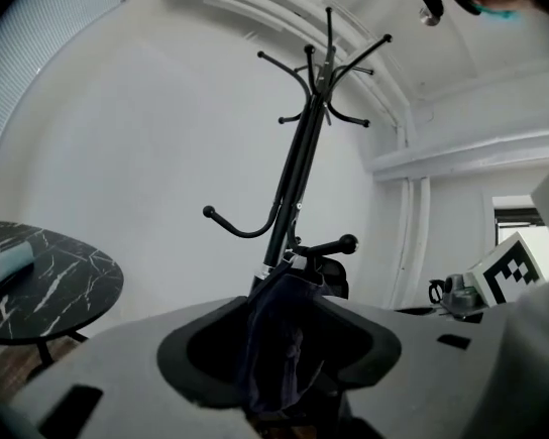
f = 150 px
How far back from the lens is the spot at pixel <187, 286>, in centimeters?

~72.9 centimeters

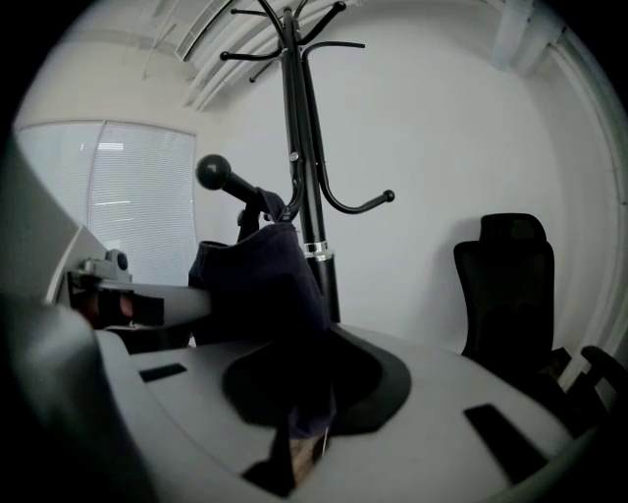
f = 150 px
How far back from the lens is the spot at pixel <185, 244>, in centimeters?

~122.1 centimeters

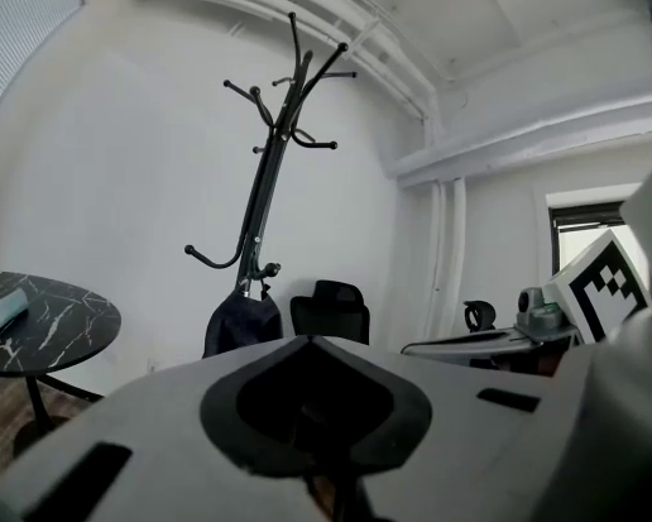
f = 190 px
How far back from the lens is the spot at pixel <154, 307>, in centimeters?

~71.9 centimeters

